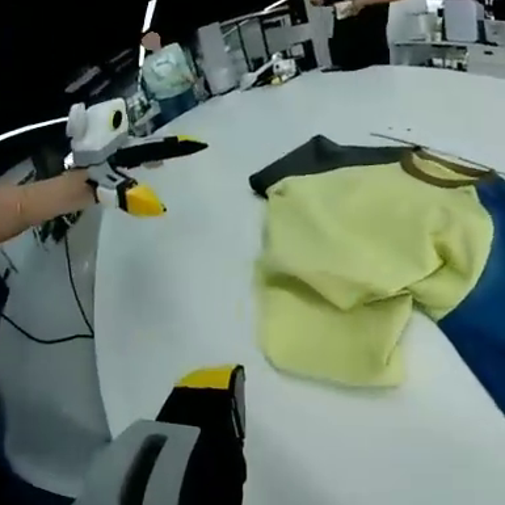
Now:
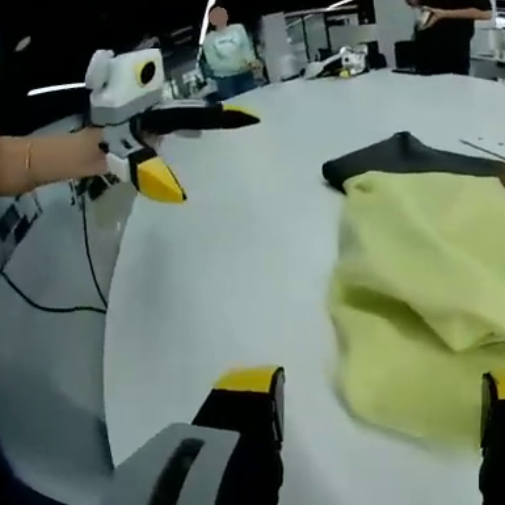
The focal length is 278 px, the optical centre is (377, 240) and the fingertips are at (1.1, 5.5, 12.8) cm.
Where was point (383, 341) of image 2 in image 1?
[294, 310]
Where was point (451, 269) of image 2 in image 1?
[342, 248]
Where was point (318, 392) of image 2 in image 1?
[252, 357]
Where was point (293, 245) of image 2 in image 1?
[228, 248]
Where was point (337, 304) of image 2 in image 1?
[261, 288]
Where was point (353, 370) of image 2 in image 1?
[274, 335]
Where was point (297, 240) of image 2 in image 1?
[230, 244]
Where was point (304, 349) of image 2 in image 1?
[241, 326]
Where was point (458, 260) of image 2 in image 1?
[348, 240]
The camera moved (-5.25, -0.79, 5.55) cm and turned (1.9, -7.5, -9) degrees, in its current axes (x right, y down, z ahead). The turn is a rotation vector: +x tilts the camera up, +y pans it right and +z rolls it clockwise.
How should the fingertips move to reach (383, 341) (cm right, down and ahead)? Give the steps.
In image 1: (294, 310)
Lens distortion: too large to triangulate
Depth by eye: about 16.3 cm
Right of the camera: about 0.4 cm
Down from the camera: about 6.2 cm
Offset = (right, down, depth) - fingertips = (0.4, 6.2, 16.3) - (1.1, 5.5, 12.8) = (-0.7, 0.7, 3.5) cm
Between the fingers? no
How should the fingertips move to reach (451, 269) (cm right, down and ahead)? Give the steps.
In image 1: (342, 248)
Lens distortion: small
Without the rotation = (342, 248) rotated by (-1.9, 7.5, 9) degrees = (377, 254)
Parallax in x = 377 - 451 = -74 px
Pixels from centre = 377 - 377 = 0 px
Depth = (focal length * move right - pixels from centre * move ahead) / parallax = (278 * (-5.25) - 0 * 5.55) / (-74) = (-1459.5 - 0) / (-74) = -1459.5 / (-74) = 19.7 cm
Right of the camera: about 5.4 cm
Down from the camera: about 2.1 cm
Offset = (right, down, depth) - fingertips = (5.4, 2.1, 19.7) - (1.1, 5.5, 12.8) = (4.3, -3.4, 6.9) cm
Between the fingers? no
